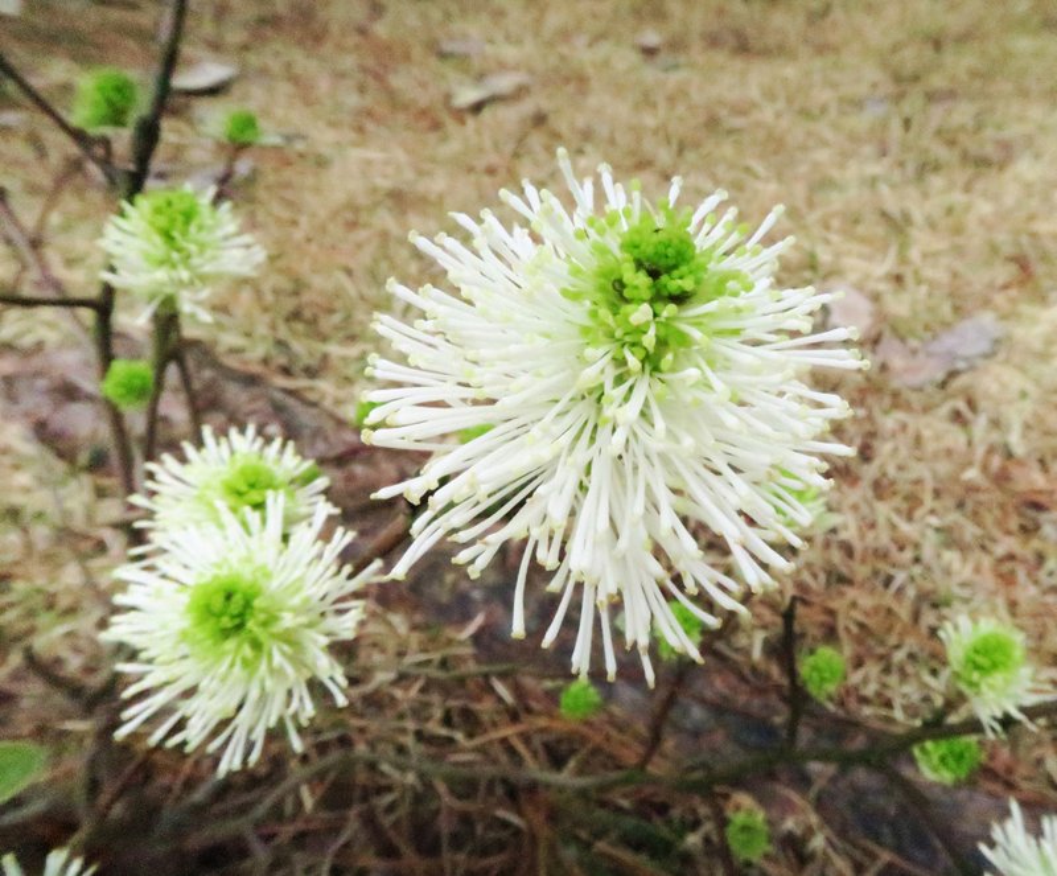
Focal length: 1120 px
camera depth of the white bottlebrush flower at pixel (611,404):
9.1 cm
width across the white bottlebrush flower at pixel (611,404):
3.8 cm
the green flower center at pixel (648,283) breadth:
1.3 cm
